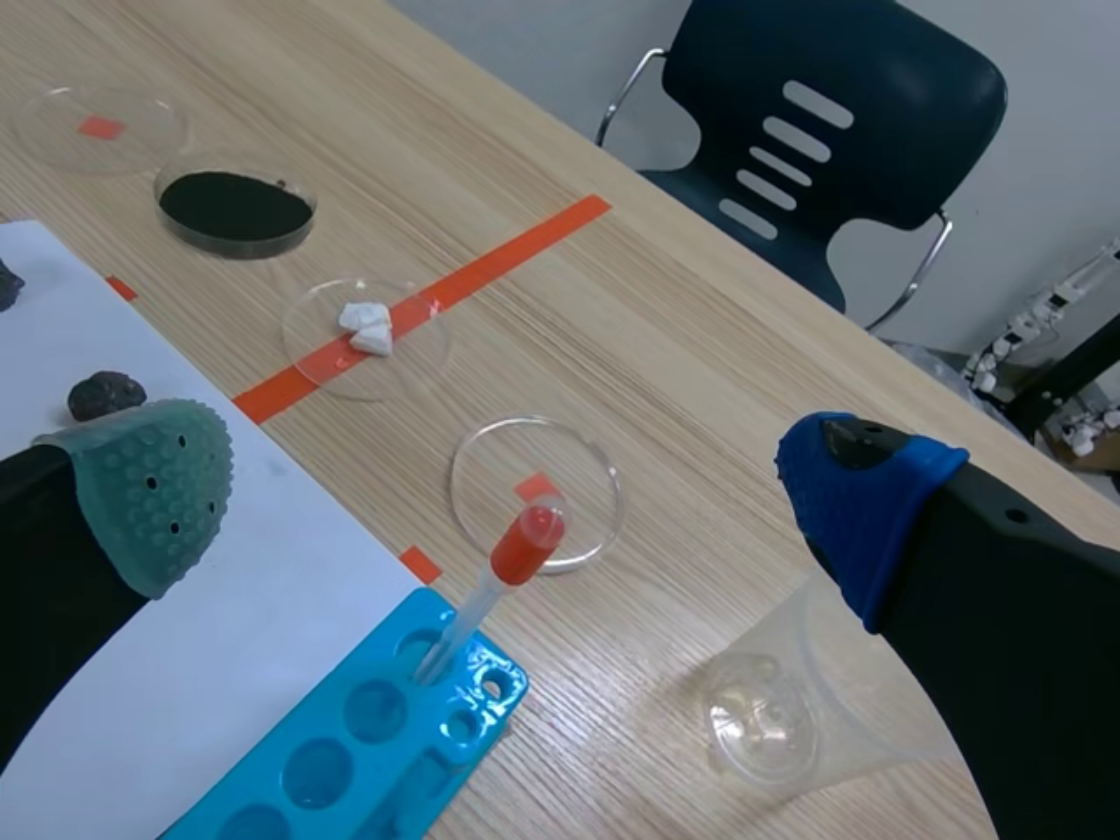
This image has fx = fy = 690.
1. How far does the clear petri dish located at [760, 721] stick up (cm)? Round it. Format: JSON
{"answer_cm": 6}
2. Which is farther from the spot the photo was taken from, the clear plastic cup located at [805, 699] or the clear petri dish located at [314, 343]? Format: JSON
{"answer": "clear petri dish"}
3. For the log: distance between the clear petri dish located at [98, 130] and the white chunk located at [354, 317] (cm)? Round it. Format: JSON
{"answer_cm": 22}
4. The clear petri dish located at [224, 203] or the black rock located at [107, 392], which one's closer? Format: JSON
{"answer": "black rock"}
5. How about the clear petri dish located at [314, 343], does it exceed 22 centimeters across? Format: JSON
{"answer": false}
